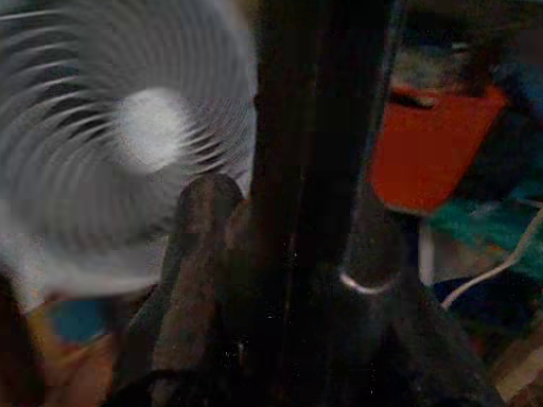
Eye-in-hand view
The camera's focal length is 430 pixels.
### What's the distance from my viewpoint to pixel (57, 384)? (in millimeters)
814 mm

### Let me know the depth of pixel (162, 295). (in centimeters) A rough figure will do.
6 cm

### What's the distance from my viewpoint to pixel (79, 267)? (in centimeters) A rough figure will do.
27 cm

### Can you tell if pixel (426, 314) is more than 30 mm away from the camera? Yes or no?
Yes

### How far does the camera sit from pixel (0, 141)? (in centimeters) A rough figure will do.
24 cm

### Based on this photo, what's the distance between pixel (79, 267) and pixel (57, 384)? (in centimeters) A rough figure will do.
70 cm

